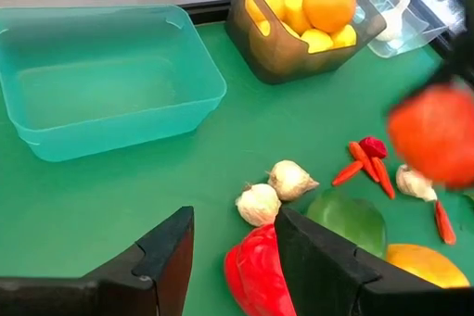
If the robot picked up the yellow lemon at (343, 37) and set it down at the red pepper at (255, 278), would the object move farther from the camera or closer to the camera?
Closer
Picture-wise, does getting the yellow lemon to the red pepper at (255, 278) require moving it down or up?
Down
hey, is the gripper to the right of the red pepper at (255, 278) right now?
No
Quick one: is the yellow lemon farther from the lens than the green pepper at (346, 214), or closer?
Farther
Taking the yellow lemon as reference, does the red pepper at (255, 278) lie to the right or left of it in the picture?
Left
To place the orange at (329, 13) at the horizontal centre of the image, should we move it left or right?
Left
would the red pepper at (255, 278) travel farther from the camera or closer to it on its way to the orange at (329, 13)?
Farther
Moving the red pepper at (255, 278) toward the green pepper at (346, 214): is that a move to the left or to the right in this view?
Right
